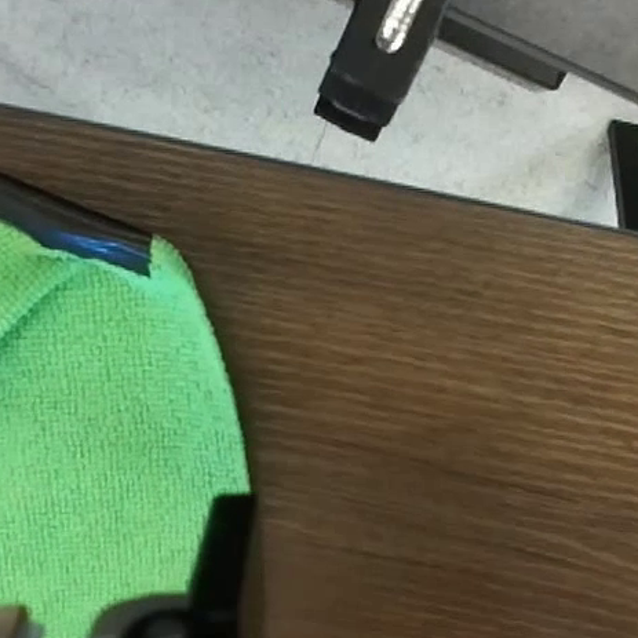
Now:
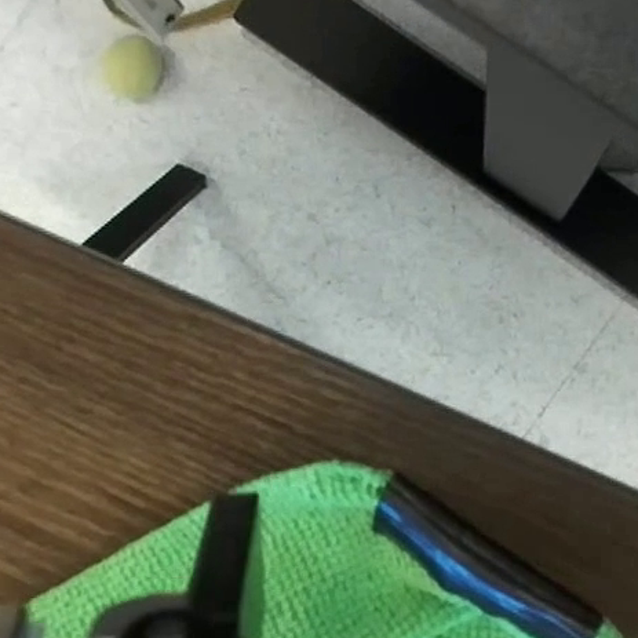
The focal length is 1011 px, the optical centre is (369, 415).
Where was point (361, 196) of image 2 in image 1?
out of view
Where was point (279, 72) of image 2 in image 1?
out of view
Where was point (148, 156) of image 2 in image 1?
out of view
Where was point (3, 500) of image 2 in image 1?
out of view
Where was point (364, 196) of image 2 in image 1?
out of view
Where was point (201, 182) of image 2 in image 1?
out of view
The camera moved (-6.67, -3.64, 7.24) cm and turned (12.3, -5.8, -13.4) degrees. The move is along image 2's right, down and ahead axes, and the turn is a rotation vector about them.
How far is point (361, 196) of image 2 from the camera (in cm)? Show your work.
Same point in image 1: out of view, so can't triangulate
Depth by eye ≈ 94.0 cm
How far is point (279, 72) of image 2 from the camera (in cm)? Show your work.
Same point in image 1: out of view, so can't triangulate
Depth by eye ≈ 94.7 cm
